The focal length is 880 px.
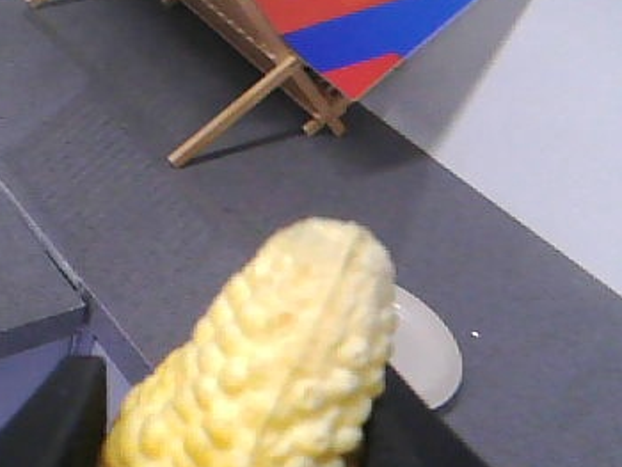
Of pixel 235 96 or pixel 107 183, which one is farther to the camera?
pixel 235 96

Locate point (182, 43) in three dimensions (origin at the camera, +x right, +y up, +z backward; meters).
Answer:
(-0.197, 0.293, -1.338)

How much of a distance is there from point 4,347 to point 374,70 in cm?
51.5

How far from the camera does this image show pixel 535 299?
107.6 centimetres

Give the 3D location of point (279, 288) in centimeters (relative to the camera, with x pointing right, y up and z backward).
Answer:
(-0.4, -0.6, -10.3)

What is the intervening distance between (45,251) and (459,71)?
0.630 metres

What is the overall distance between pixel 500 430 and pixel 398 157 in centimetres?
48.2

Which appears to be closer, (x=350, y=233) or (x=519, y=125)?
(x=350, y=233)

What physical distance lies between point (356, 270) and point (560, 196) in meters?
1.107

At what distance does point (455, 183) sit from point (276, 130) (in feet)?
0.843

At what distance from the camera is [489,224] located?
3.865ft

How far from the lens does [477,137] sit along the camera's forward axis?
1231 mm

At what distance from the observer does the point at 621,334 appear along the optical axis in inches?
42.00

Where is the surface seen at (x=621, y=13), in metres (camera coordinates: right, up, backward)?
(0.356, 0.256, -1.056)

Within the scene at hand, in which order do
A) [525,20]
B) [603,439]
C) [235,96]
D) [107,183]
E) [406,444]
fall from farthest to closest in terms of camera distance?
1. [235,96]
2. [525,20]
3. [107,183]
4. [603,439]
5. [406,444]

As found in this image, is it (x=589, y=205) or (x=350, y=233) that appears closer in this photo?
(x=350, y=233)

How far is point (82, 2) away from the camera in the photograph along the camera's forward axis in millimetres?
1361

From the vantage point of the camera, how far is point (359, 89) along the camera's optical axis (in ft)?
3.346

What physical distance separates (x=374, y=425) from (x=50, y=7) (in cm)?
133.8

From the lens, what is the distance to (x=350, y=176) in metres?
1.175

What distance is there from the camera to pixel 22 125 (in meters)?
1.053

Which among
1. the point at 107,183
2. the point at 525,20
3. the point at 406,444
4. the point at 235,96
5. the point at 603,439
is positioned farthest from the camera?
the point at 235,96

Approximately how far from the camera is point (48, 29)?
1.263 m
